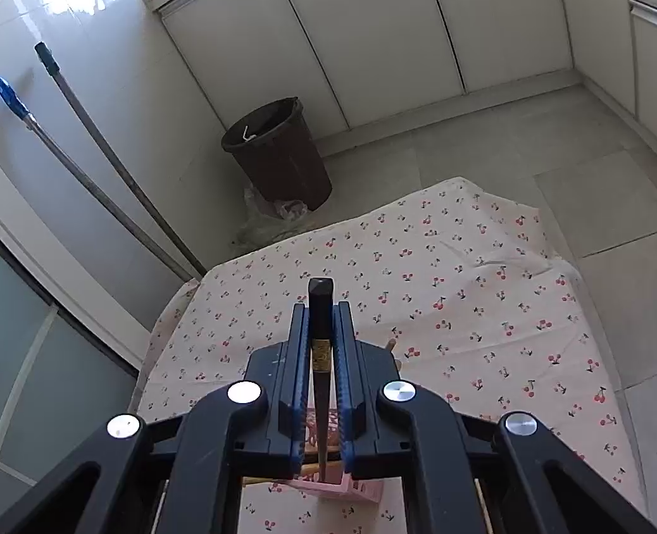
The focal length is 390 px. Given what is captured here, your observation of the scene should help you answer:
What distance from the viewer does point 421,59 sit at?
3.436 ft

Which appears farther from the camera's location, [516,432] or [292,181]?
[292,181]

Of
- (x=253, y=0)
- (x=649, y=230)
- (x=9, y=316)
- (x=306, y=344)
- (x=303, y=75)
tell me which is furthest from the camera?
(x=303, y=75)

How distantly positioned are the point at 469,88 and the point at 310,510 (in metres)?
1.213

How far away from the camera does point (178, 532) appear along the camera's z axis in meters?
0.045

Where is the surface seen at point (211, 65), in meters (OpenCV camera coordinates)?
(-0.382, -0.643, 1.099)

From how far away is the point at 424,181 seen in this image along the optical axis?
42.06 inches

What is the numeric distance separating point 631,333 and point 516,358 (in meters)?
0.383

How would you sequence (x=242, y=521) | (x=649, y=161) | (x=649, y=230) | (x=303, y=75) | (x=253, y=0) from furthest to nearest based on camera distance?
(x=303, y=75) > (x=253, y=0) > (x=649, y=161) > (x=649, y=230) > (x=242, y=521)

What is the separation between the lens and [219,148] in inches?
47.79

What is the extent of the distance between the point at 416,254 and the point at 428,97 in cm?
83.9

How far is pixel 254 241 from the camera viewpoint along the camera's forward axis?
1.146 metres

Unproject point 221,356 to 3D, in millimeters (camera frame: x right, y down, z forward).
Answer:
(-156, 134, 551)

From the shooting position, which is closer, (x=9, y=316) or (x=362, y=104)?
(x=9, y=316)

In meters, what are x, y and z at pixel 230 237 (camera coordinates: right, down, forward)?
(-0.299, -0.087, 1.162)

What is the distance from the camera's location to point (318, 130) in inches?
49.88

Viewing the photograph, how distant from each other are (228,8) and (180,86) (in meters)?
0.290

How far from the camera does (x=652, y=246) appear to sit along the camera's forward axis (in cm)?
60.8

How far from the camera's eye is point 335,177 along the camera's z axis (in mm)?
1271

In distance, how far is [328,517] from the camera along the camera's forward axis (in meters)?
0.339

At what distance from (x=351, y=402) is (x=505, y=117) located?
1.281 metres

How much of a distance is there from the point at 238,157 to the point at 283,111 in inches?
8.74

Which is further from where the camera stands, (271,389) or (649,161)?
(649,161)
